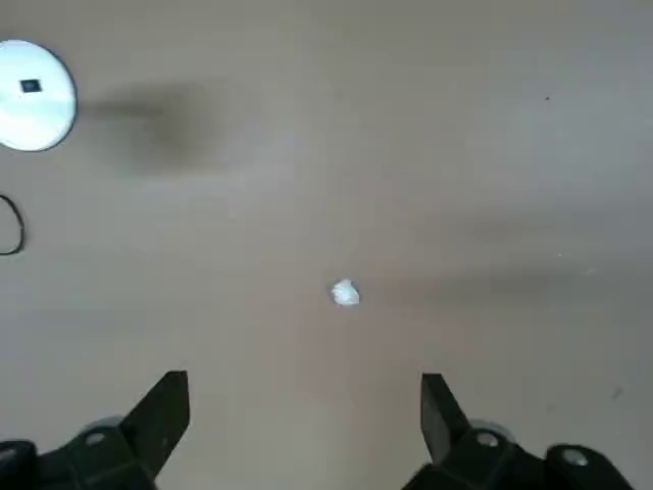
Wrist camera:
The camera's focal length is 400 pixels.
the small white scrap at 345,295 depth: 52.2 cm
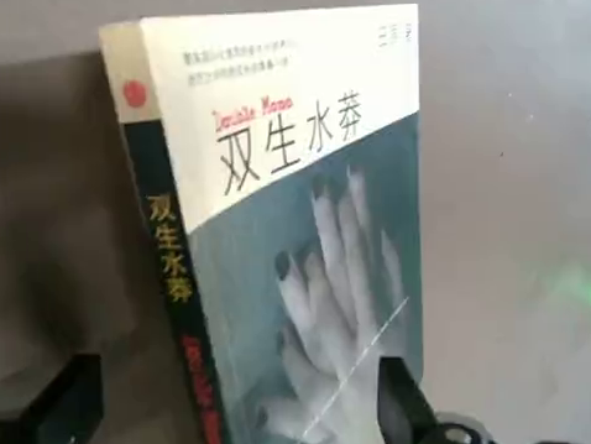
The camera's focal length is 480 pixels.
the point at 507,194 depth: 38.5 cm
